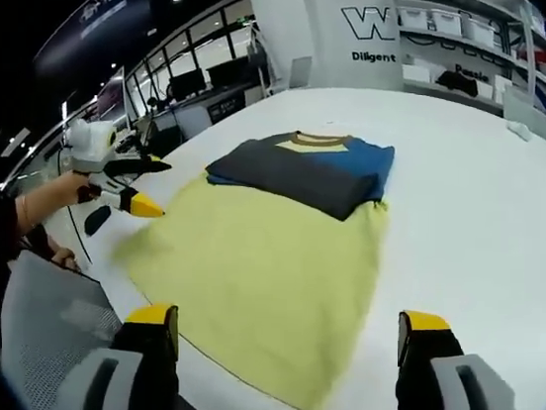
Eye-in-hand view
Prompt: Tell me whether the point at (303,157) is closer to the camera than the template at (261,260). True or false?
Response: False

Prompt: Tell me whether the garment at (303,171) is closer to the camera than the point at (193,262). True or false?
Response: False

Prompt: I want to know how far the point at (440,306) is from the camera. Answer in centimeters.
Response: 12.2

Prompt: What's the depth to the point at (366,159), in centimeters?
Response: 31.8

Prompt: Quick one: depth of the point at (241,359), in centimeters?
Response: 13.6

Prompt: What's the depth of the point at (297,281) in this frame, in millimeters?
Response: 186

